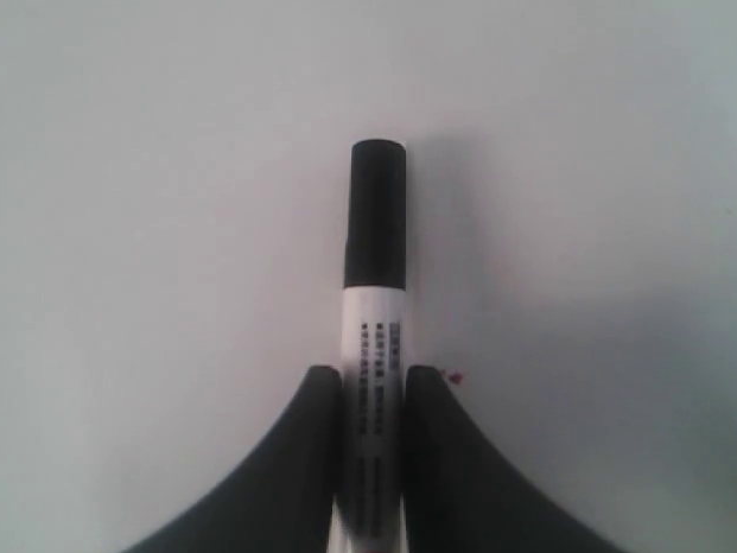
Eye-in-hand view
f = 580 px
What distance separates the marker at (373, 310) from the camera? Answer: Looks like 11.0 cm.
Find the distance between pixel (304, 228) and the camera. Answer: 15.2 cm.
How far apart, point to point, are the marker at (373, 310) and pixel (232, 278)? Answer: Approximately 5.4 cm.
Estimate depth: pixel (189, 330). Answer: Roughly 14.7 cm.
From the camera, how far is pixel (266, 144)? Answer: Looks like 15.5 cm.
